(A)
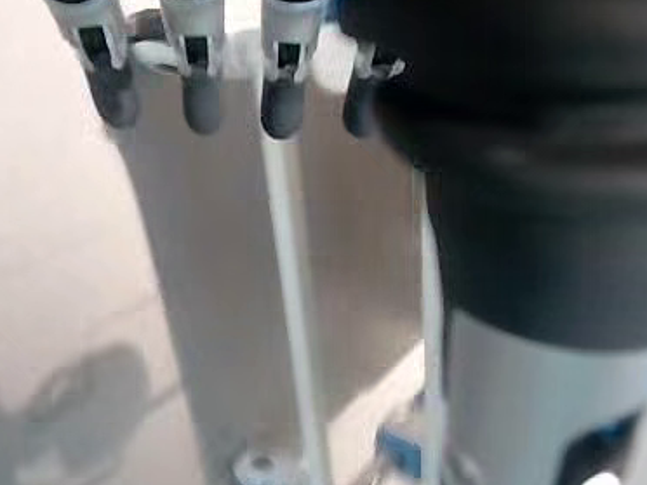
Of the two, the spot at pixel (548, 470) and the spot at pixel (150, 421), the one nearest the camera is the spot at pixel (548, 470).
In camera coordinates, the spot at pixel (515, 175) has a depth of 2.8 inches.
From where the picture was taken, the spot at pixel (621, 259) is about 2.9 inches away.
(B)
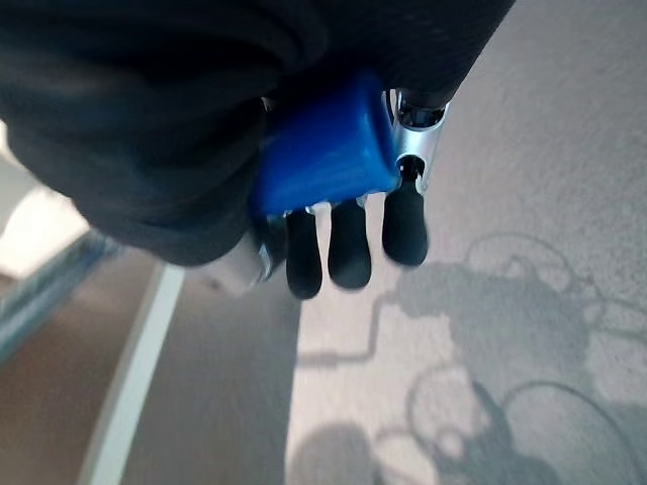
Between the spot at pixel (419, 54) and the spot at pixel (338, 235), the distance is 2.9 inches.
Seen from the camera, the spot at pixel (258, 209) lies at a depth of 3.9 inches.
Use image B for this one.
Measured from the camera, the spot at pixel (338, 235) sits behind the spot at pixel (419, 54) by 2.4 inches.
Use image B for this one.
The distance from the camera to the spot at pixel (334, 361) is 18.5 inches.
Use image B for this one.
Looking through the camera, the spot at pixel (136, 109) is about 1.8 inches away.
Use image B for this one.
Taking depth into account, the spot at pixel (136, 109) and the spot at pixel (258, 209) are 2.2 inches apart.
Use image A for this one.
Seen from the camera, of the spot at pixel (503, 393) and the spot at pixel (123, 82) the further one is the spot at pixel (123, 82).
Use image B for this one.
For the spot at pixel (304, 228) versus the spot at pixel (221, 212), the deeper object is the spot at pixel (304, 228).
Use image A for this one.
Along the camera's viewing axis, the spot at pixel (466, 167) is 2.9 inches out.
